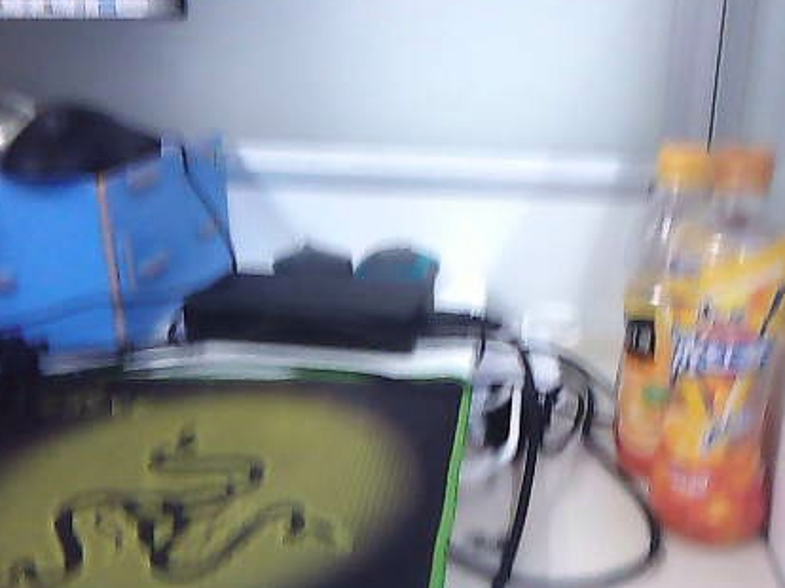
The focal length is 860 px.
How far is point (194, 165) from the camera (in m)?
0.67
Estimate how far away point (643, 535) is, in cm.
50.0
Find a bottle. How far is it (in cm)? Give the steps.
Pixel: (732, 308)
Opposite edges: (700, 539), (749, 148)
Apparent size = sqrt((749 - 700)^2 + (539 - 148)^2) = 394 px
Real size: about 21.8 cm
Depth = focal length * real size / apparent size = 860 * 21.8 / 394 = 47.6 cm
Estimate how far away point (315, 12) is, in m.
0.70
